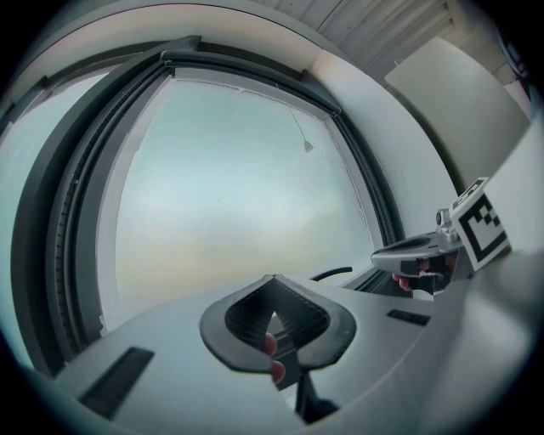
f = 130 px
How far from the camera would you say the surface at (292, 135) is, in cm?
41.6 centimeters.
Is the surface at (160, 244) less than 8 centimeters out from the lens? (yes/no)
No.
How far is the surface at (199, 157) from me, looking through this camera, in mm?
239 millimeters.
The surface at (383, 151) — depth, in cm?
42.7 centimeters.
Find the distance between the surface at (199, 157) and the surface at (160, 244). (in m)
0.187 meters.
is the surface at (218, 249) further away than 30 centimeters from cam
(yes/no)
No.
